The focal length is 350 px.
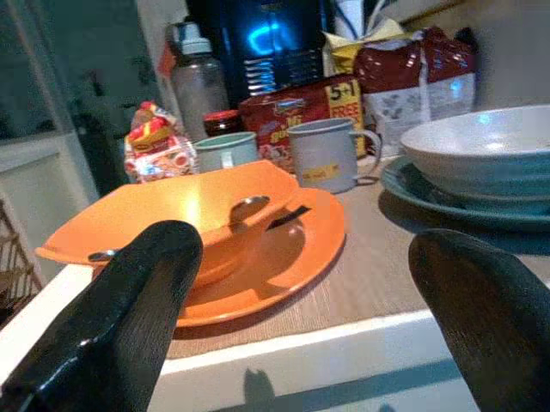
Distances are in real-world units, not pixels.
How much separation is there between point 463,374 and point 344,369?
0.136 metres

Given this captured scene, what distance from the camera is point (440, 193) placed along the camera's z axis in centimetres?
30.7

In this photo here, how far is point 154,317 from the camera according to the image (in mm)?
72

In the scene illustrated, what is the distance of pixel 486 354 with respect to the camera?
0.233 ft

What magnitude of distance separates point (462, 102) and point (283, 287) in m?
0.432

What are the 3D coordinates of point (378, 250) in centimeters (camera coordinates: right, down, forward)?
(7.8, 3.4, 27.6)

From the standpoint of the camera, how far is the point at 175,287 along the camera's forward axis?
8.4 centimetres

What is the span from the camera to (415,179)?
0.342 m

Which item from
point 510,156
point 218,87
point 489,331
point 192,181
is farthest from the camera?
point 218,87

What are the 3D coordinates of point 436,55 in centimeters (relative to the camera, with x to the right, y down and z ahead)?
(22.3, -21.5, 49.3)

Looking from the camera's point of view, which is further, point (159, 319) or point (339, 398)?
point (339, 398)

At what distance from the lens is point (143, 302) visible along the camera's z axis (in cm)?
6.7

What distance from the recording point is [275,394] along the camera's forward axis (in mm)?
205

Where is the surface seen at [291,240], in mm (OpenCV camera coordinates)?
(12, 30, 310)

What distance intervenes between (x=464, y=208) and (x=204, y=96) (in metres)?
0.457

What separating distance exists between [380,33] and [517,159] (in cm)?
53.5

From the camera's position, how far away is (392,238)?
0.289 m

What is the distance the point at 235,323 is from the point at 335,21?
66.0 centimetres

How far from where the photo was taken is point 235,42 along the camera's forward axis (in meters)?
0.658

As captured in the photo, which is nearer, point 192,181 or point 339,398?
point 339,398

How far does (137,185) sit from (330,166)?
21.0 centimetres

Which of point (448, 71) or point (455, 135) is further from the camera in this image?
point (448, 71)

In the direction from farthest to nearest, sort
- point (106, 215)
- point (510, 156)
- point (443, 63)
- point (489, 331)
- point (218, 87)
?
point (218, 87)
point (443, 63)
point (106, 215)
point (510, 156)
point (489, 331)
